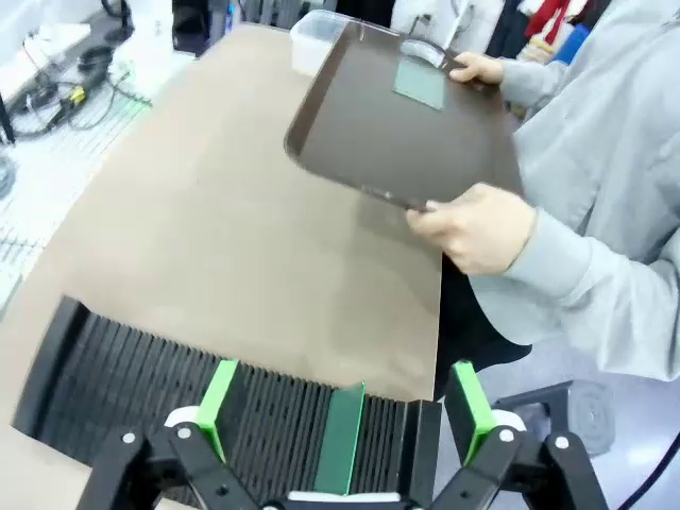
<question>the depth at the point at (322, 55)?</question>
<answer>0.726 meters</answer>
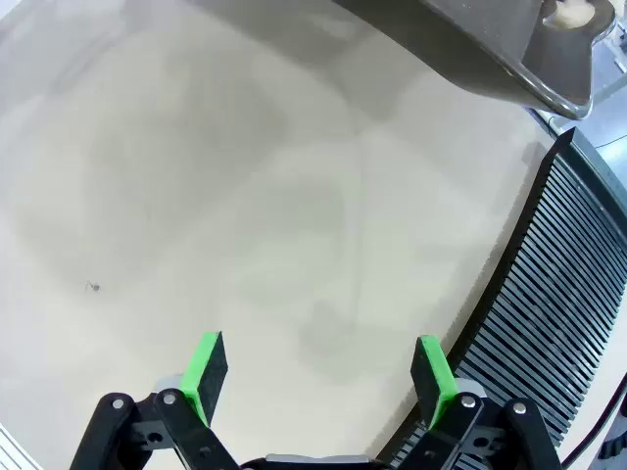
<question>the depth at the point at (254, 49)?</question>
<answer>0.289 meters</answer>
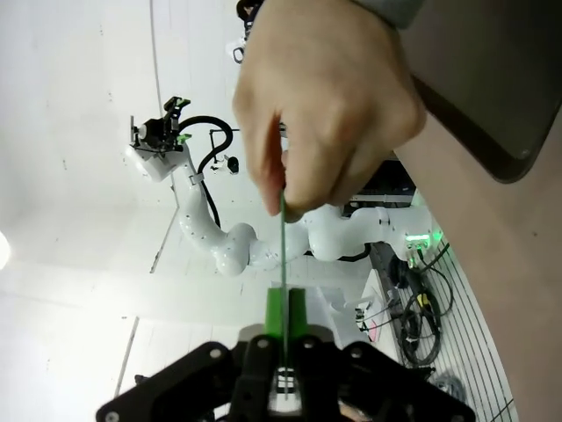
<question>the depth at the point at (122, 298)?</question>
<answer>2.780 meters</answer>
